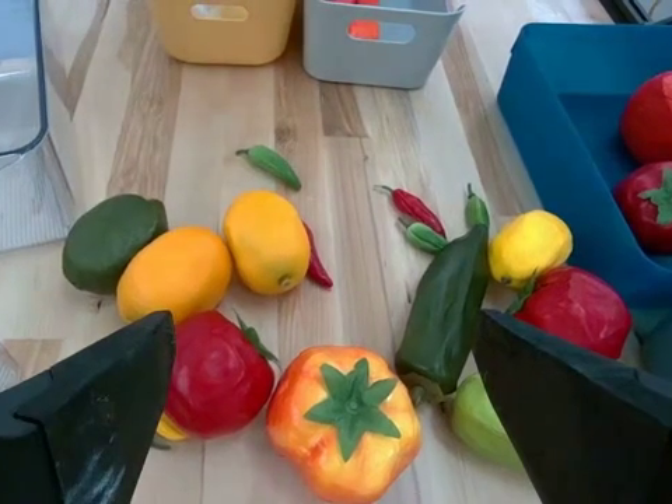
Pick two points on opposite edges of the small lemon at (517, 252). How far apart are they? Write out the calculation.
Real size ≈ 5.9 cm
Endpoints: (490, 268), (566, 225)
Size in the image = √((566 - 490)² + (268 - 225)²) = 87 px
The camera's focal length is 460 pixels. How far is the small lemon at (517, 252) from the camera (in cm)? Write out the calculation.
Depth = focal length × real size / size in the image = 460 × 5.9 / 87 = 31.2 cm
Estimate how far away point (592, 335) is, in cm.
25.5
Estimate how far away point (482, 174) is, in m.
0.394
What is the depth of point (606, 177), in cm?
39.7
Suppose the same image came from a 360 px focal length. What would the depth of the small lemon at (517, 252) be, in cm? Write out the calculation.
Depth = focal length × real size / size in the image = 360 × 5.9 / 87 = 24.4 cm
